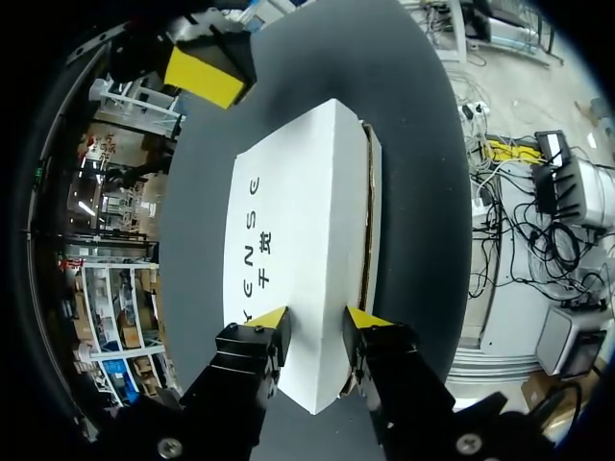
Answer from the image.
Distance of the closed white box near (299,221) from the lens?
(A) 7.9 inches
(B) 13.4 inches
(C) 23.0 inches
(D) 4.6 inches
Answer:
D
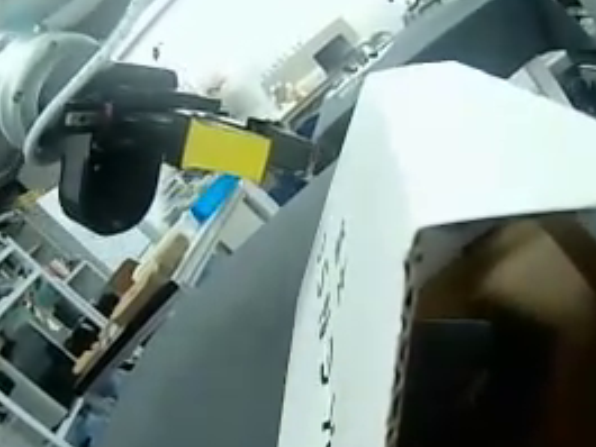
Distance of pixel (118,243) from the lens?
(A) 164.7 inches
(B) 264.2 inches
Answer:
A
